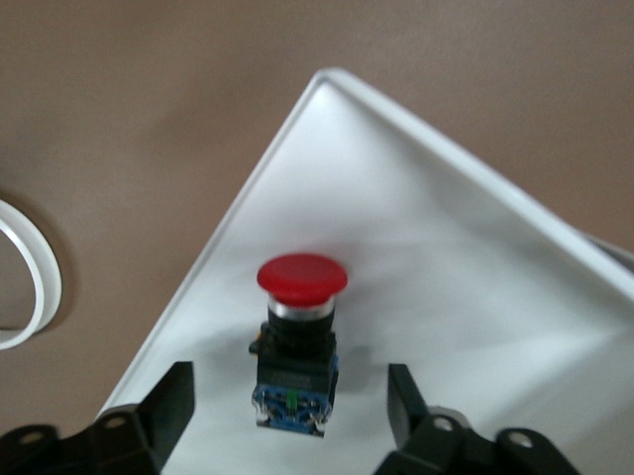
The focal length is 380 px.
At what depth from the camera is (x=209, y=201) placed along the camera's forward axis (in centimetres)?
34.1

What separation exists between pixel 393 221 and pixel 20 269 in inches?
15.94

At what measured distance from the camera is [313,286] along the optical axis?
16.5 centimetres

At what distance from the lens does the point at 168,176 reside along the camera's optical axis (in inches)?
13.37

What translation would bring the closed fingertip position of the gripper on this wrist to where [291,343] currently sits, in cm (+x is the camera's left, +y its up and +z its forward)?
(0.2, 1.3, 0.8)

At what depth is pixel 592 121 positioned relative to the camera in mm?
280

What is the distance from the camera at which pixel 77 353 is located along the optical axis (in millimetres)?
412

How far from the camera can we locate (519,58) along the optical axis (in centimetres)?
27.6

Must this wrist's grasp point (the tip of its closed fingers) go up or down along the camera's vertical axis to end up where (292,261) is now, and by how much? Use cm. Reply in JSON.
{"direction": "up", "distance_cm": 4.9}

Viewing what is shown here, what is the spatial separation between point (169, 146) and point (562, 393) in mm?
333

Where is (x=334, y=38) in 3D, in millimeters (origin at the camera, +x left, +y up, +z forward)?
(-11, 153, 289)

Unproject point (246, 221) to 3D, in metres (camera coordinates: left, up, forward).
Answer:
(0.036, 0.009, 0.186)

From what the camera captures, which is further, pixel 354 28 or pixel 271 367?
pixel 354 28

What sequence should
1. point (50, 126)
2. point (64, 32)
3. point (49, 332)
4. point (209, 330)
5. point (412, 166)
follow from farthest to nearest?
1. point (49, 332)
2. point (50, 126)
3. point (64, 32)
4. point (209, 330)
5. point (412, 166)

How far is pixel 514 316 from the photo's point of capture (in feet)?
0.629

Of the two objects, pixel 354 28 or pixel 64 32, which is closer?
pixel 354 28

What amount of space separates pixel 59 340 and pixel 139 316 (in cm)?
10.6

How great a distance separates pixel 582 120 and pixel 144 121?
0.350m

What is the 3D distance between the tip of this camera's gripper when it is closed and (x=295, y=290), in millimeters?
38

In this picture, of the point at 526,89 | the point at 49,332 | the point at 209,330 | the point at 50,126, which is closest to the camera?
the point at 209,330

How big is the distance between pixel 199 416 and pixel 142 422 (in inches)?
5.07

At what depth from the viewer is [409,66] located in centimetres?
28.8

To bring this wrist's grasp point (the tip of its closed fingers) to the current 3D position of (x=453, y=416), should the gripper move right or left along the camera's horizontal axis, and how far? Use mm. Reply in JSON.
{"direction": "right", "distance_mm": 52}

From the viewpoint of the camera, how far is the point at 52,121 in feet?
1.116

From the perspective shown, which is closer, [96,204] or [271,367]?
[271,367]

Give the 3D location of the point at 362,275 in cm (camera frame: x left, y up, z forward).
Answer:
(-2.1, -1.8, 19.2)

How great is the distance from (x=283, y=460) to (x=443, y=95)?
0.280 m
